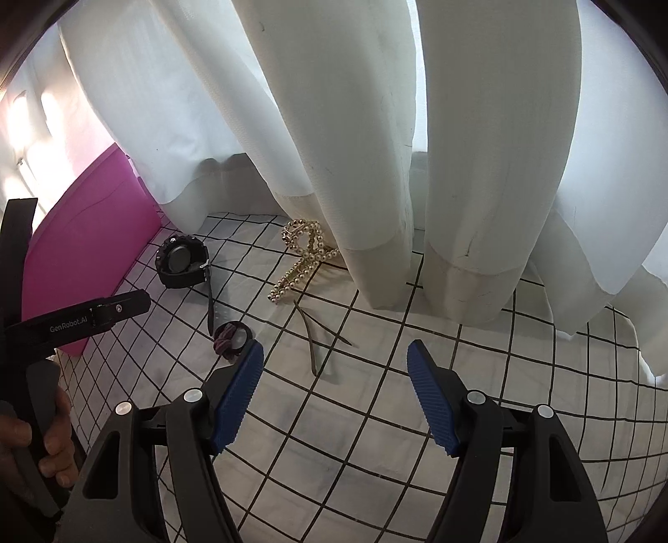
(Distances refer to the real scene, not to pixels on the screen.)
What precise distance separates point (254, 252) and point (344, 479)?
24.2cm

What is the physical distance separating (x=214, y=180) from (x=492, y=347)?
376mm

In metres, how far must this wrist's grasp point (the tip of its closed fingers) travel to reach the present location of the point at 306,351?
0.080

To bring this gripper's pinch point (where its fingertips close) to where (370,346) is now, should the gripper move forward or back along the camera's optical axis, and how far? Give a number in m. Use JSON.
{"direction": "forward", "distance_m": 0.066}

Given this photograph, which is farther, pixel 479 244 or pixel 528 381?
pixel 528 381

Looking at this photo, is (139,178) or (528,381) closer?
(528,381)

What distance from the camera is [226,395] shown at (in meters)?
0.076

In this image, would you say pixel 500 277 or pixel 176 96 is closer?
pixel 500 277

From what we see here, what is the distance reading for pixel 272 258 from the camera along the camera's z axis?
27.1cm

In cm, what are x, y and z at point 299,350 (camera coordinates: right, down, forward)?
(-2.9, 5.4, 20.5)

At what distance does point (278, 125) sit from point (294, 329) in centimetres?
16.3

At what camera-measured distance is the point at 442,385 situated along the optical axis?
0.081m

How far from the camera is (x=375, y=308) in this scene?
214mm

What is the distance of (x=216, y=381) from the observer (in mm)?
82

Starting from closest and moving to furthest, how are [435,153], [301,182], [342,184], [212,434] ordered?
[212,434] < [435,153] < [342,184] < [301,182]

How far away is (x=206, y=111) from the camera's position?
224mm

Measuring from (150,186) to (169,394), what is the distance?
271 mm

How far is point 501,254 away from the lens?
0.122 metres

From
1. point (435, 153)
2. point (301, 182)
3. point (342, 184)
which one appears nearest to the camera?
point (435, 153)

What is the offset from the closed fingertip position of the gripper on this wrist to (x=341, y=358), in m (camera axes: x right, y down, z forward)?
(0.003, 0.021, 0.065)

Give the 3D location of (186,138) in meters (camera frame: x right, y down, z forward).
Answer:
(-0.201, -0.196, 0.263)

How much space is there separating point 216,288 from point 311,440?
187mm

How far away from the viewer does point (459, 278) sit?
147 mm

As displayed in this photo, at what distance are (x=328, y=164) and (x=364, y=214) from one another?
0.037 m

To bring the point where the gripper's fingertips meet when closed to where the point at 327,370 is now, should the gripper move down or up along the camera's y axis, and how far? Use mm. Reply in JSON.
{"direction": "down", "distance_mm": 29}

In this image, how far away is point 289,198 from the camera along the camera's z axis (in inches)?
8.32

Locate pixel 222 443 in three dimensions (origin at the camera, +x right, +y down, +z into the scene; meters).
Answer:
(-0.035, 0.049, 0.063)
